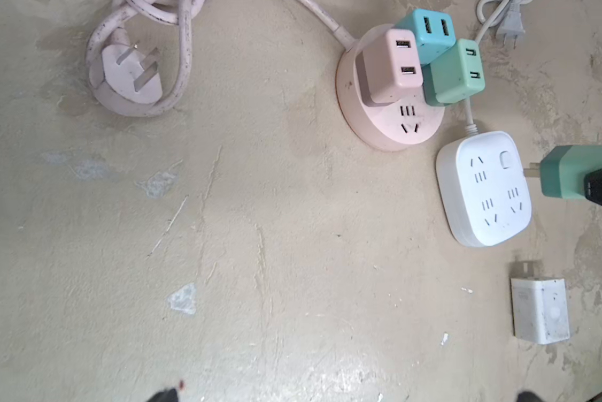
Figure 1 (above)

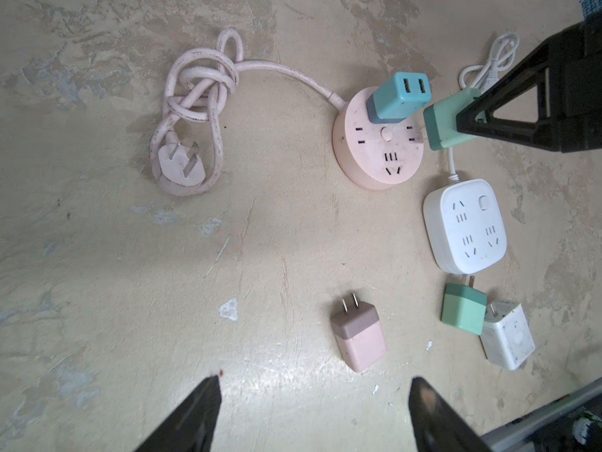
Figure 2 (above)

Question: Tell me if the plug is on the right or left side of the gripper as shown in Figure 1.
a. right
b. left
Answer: a

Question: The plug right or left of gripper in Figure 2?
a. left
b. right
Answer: b

